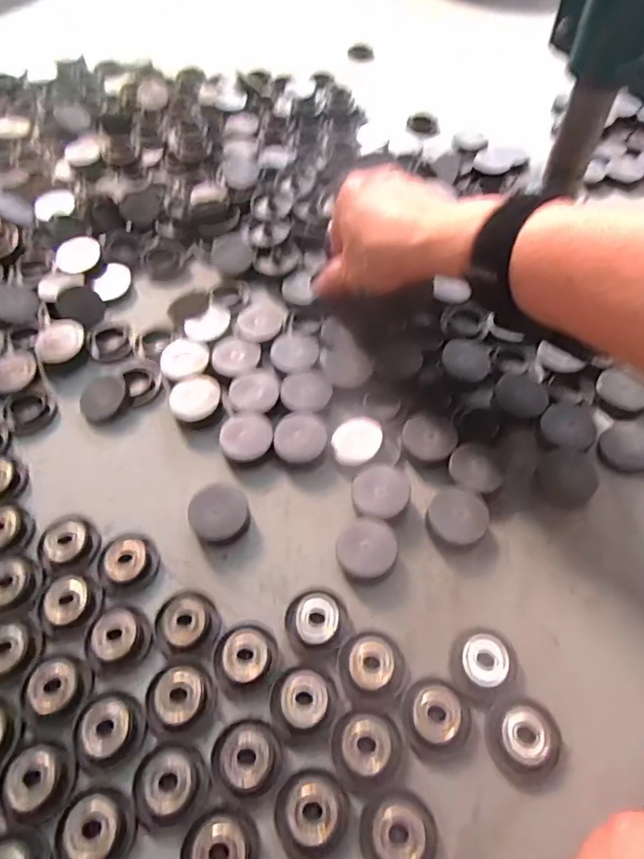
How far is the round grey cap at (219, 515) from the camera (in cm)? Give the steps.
Edges: (187, 515), (251, 515)
Real span ~ 3.6 cm
Span in pixels = 251 - 187 = 64 px
Focal length ~ 540 px
Distance = focal length * real span / span in pixels = 540 * 3.6 / 64 = 30.4 cm
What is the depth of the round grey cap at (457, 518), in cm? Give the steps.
Edges: (425, 518), (489, 518)
Real span ~ 3.5 cm
Span in pixels = 489 - 425 = 64 px
Distance = focal length * real span / span in pixels = 540 * 3.5 / 64 = 29.5 cm
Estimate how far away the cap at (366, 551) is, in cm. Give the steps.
Edges: (366, 518), (366, 584)
Real span ~ 3.6 cm
Span in pixels = 584 - 518 = 66 px
Distance = focal length * real span / span in pixels = 540 * 3.6 / 66 = 29.5 cm
